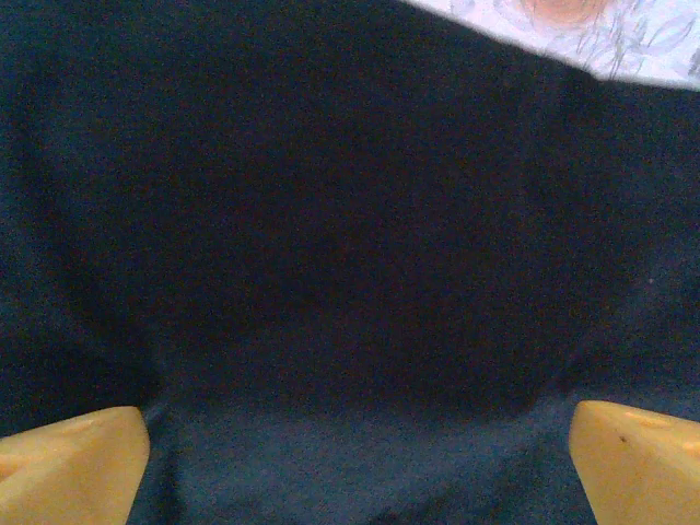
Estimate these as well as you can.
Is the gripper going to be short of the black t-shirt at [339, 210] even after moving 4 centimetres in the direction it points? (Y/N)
Y

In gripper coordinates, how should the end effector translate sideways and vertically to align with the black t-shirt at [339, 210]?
0.5 centimetres to the left / 2.6 centimetres up

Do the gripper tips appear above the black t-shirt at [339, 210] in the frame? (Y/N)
N

